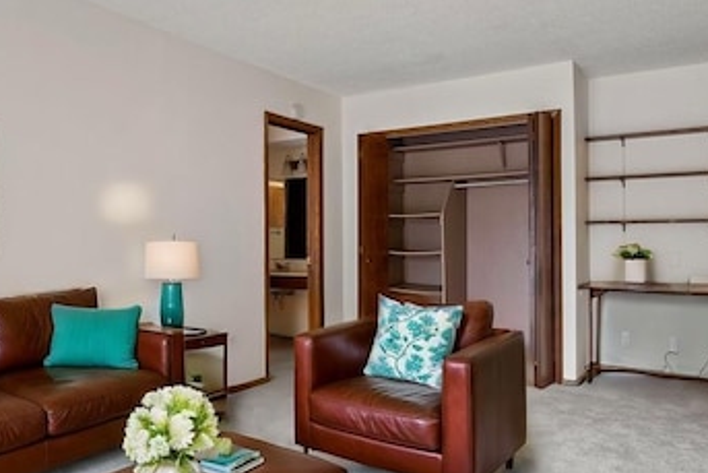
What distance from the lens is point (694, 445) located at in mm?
3816

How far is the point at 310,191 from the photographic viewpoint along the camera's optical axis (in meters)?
5.78

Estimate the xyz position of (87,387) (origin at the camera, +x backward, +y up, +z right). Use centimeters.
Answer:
(-274, -71, -124)

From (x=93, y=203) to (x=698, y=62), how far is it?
4.79 m

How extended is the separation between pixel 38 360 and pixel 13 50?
1.70m

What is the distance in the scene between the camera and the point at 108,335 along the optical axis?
316 centimetres

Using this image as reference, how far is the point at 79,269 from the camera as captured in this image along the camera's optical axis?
3.56 meters

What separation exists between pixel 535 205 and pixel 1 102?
12.9 ft

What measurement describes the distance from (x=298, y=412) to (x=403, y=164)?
3.87 metres

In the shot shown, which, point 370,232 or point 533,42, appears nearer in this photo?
point 533,42

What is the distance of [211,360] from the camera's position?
4543 millimetres

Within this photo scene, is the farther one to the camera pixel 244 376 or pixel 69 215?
pixel 244 376

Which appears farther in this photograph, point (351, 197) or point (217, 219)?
point (351, 197)

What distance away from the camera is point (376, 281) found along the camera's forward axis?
20.0ft

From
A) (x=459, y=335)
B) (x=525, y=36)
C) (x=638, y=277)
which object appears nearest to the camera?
(x=459, y=335)

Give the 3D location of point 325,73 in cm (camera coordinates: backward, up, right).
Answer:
(-531, 138, -27)

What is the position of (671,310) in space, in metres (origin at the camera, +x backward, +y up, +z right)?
(-5.64, -0.62, 2.56)

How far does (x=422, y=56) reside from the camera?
4.96 meters

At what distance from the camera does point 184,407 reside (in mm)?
1732

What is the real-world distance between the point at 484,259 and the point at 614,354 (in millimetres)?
1331

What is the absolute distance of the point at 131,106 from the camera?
3.90 meters

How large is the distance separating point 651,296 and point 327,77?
10.8 ft

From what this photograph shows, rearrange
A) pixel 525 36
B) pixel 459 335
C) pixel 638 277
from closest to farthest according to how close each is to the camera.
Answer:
1. pixel 459 335
2. pixel 525 36
3. pixel 638 277
